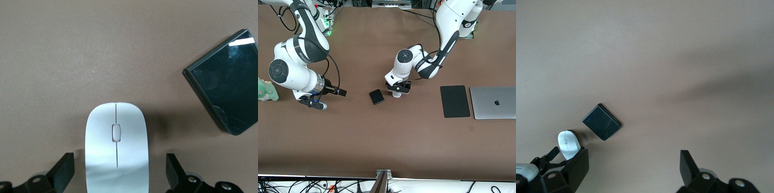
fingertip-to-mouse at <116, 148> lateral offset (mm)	3 to the left
